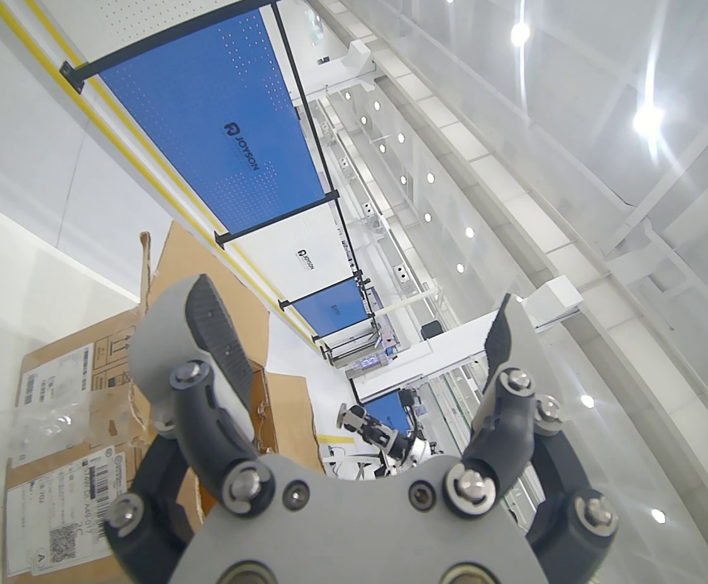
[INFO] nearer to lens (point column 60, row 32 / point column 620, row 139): Point column 60, row 32.
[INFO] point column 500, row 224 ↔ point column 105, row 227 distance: 607 cm.
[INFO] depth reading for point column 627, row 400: 458 cm.
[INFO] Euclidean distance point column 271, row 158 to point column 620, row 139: 434 cm.
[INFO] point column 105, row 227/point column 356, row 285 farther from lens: Point column 356, row 285.
